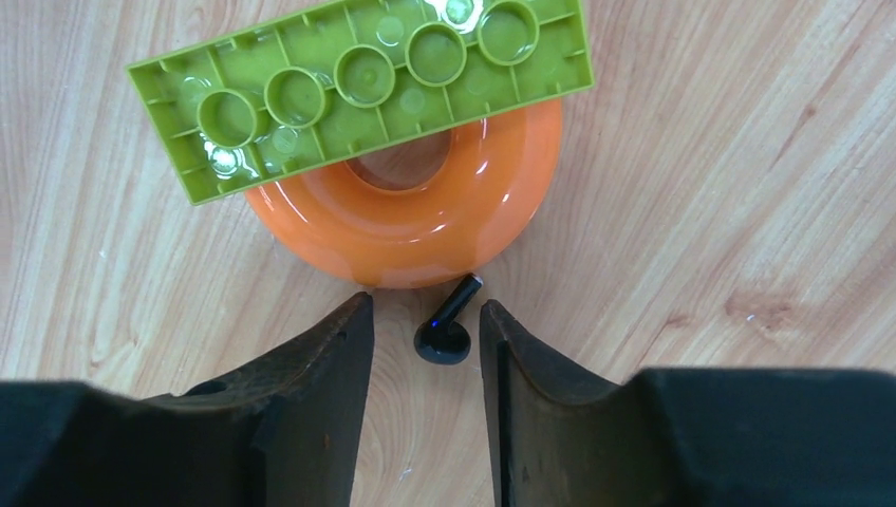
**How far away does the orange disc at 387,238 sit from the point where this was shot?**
0.128 m

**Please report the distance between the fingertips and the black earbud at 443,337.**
0.012 m

